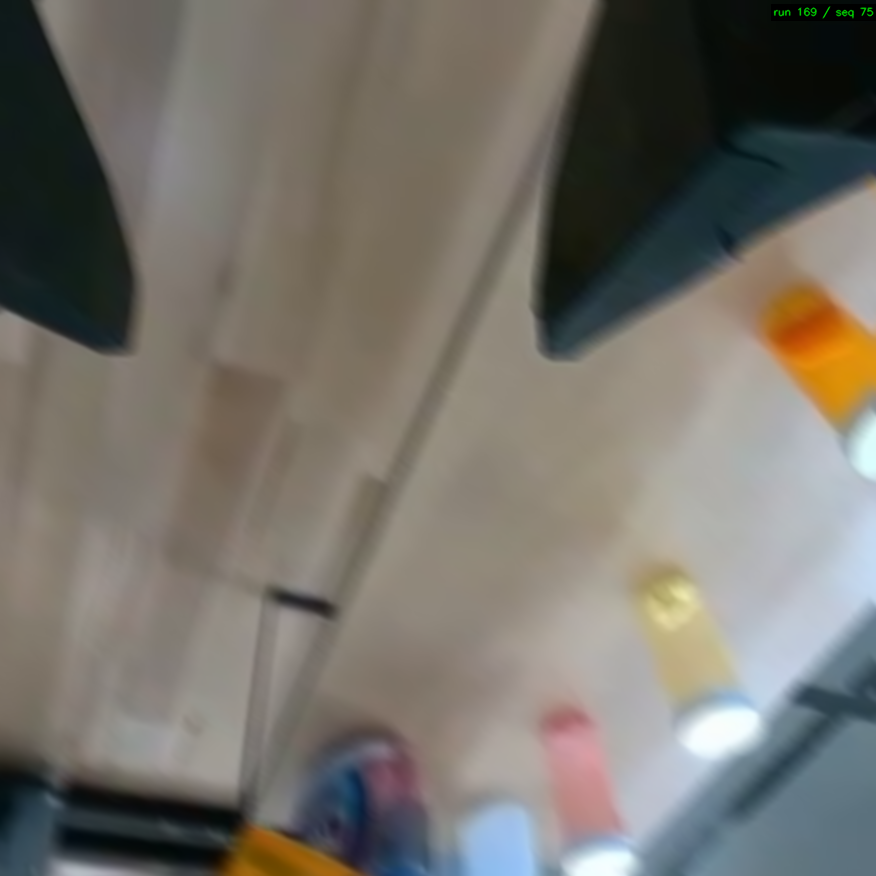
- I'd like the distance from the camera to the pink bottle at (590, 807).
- 32.4 cm
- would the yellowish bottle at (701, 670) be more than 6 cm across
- No
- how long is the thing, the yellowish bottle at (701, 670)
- 6.5 cm
